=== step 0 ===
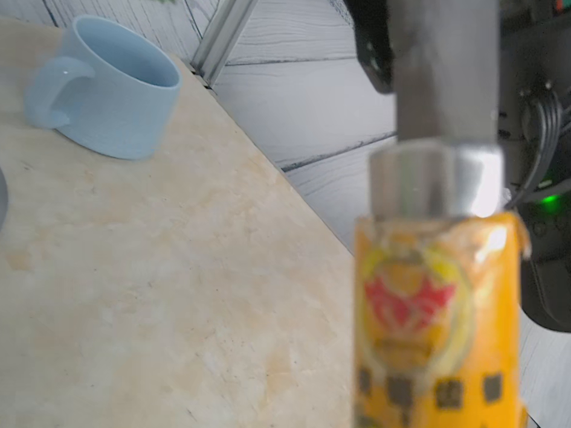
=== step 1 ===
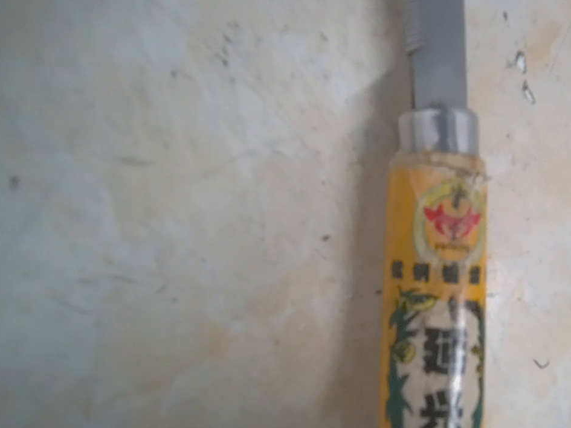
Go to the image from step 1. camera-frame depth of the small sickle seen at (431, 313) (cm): 6.6
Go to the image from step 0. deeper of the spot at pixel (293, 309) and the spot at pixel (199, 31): spot at pixel (199, 31)
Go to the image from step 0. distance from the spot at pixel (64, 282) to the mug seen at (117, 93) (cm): 16.4
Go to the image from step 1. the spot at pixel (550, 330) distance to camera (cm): 9.2
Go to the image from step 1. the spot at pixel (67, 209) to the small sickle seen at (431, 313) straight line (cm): 6.2
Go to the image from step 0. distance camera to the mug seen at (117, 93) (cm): 43.2
